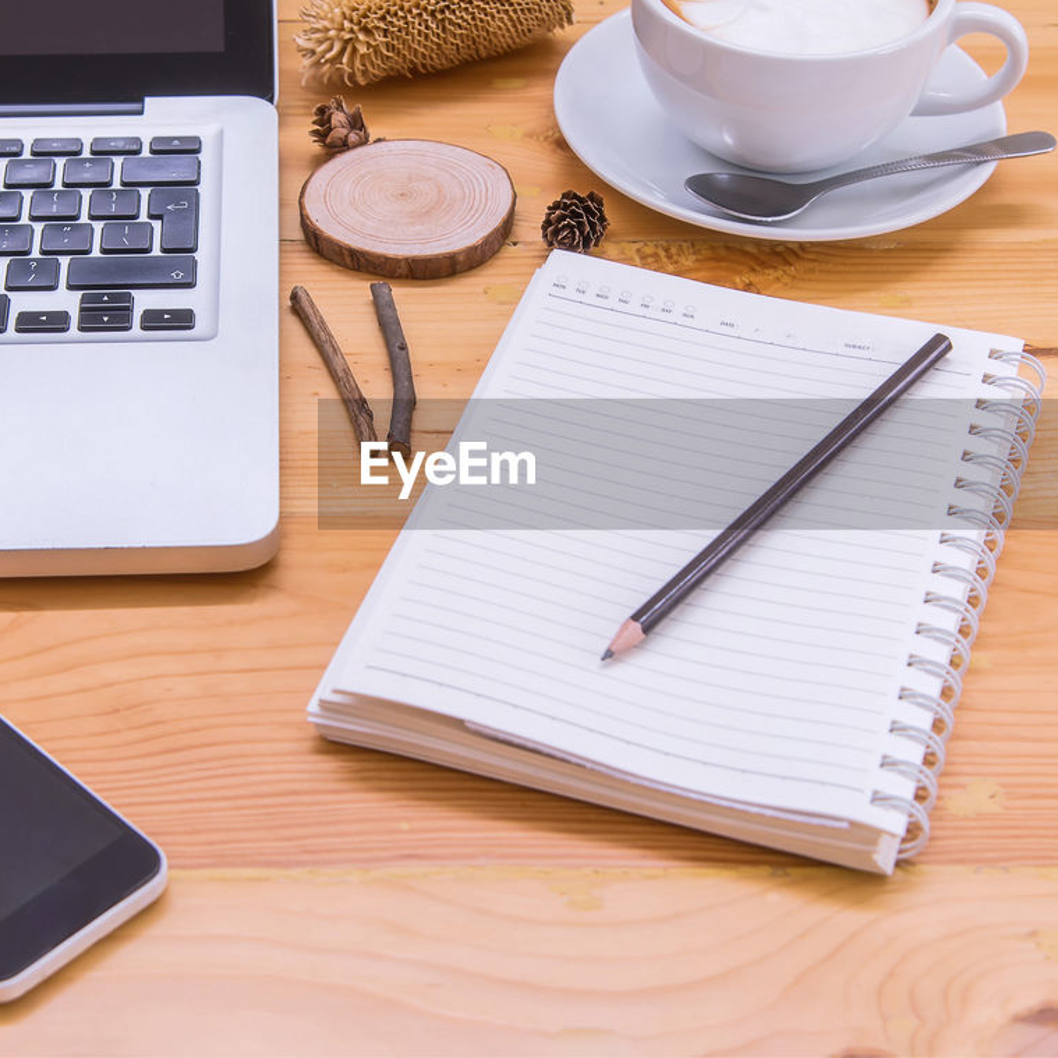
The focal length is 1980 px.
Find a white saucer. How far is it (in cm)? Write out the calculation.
Pixel: (667, 154)
Opposite edges: (555, 117), (984, 181)
Size in the image = sqrt((984 - 555)**2 + (181 - 117)**2) = 434 px
Real size ~ 14.2 cm
Depth = focal length * real size / size in the image = 1980 * 14.2 / 434 = 64.8 cm
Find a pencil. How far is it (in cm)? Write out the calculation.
Pixel: (775, 498)
Opposite edges: (604, 658), (949, 340)
Size in the image = sqrt((949 - 604)**2 + (658 - 340)**2) = 469 px
Real size ~ 12.5 cm
Depth = focal length * real size / size in the image = 1980 * 12.5 / 469 = 52.8 cm
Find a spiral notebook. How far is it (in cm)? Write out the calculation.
Pixel: (636, 505)
Opposite edges: (325, 671), (1016, 484)
Size in the image = sqrt((1016 - 325)**2 + (671 - 484)**2) = 716 px
Real size ~ 18.7 cm
Depth = focal length * real size / size in the image = 1980 * 18.7 / 716 = 51.7 cm
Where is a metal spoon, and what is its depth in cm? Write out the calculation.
Pixel: (800, 197)
Opposite edges: (686, 188), (1054, 142)
Size in the image = sqrt((1054 - 686)**2 + (188 - 142)**2) = 371 px
Real size ~ 11.7 cm
Depth = focal length * real size / size in the image = 1980 * 11.7 / 371 = 62.4 cm
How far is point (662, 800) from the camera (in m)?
0.48
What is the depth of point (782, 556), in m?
0.52
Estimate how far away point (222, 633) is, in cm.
52.2
